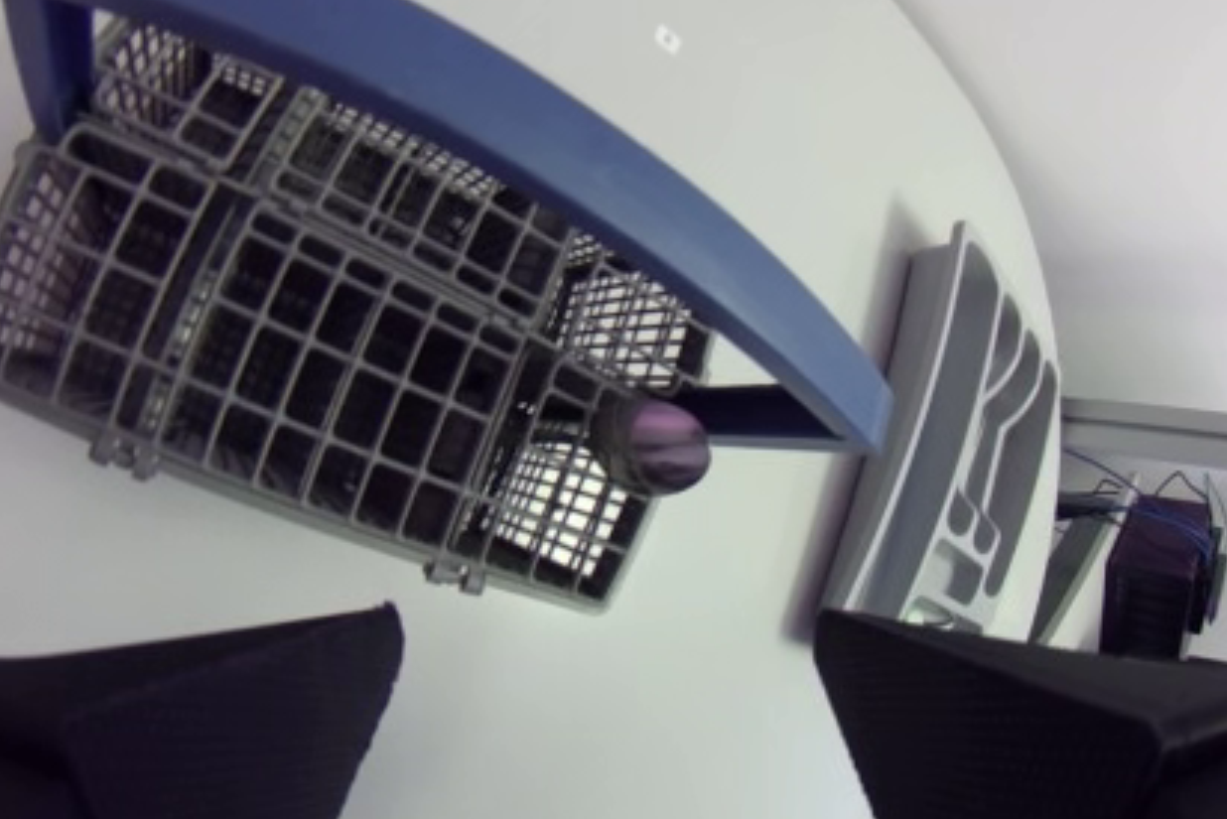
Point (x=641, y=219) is 21.8 centimeters above the table.
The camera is 30.0 centimeters above the table.
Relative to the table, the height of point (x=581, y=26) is 0.0 centimeters.
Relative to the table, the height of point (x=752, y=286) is 21.8 centimeters.
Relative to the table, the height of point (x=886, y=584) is 1.7 centimeters.
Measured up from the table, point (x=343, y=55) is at 21.7 centimeters.
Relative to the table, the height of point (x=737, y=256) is 21.8 centimeters.
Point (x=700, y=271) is 21.8 centimeters above the table.
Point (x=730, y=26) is 0.0 centimeters above the table.
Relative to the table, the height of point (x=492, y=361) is 11.7 centimeters.
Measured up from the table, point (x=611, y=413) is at 12.9 centimeters.
